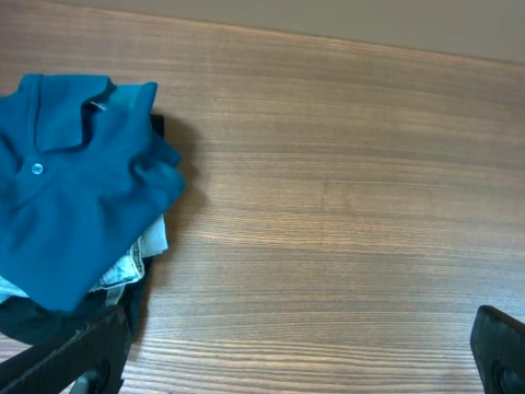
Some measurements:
the black garment located at (32,324) from gripper fingertips	42.4 cm
